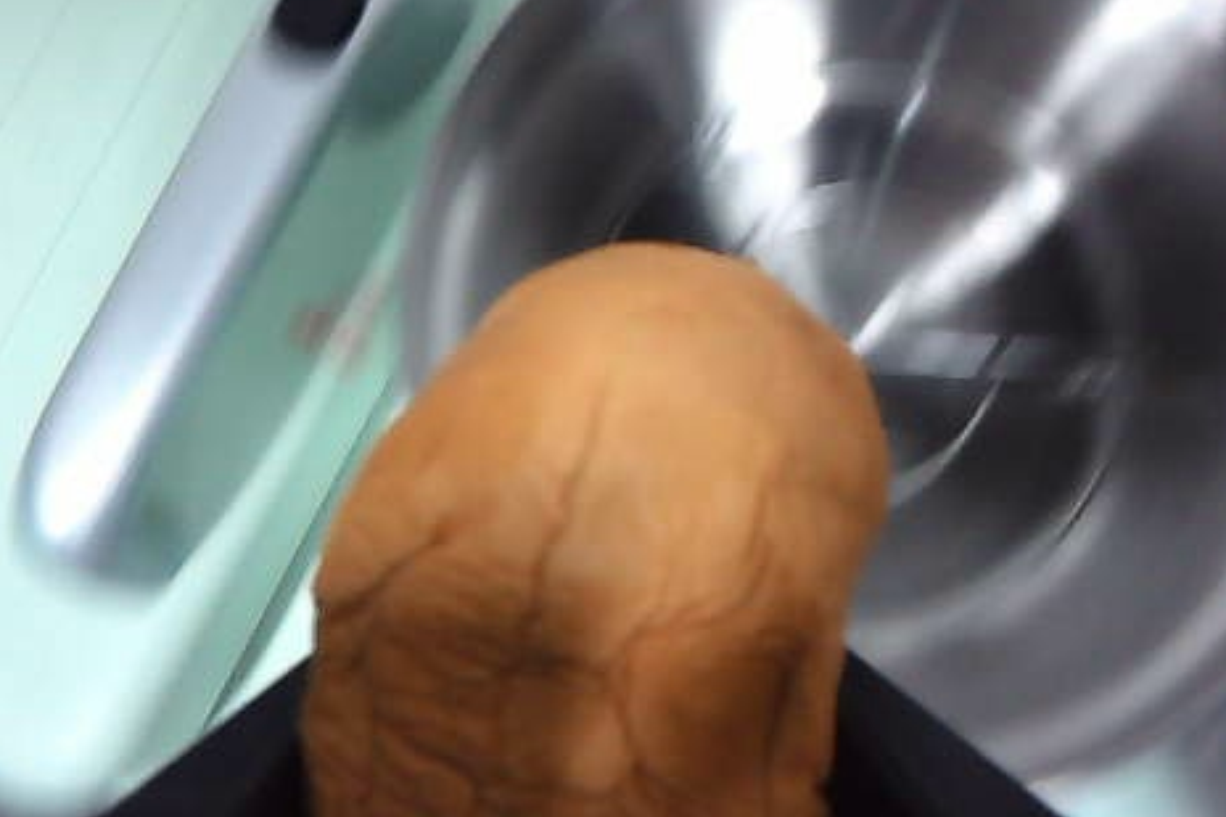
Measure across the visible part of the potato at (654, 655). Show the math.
Real span: about 4.2 cm
Endpoints: (318, 618), (838, 676)
Span in pixels = sqrt((838 - 318)^2 + (676 - 618)^2) = 523 px
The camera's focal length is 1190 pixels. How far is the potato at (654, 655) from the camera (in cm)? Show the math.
Depth = focal length * real span / span in pixels = 1190 * 4.2 / 523 = 9.6 cm
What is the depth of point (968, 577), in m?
0.21
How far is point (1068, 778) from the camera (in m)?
0.18
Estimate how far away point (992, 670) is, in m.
0.20
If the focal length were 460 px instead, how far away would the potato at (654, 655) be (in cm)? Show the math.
Depth = focal length * real span / span in pixels = 460 * 4.2 / 523 = 3.7 cm
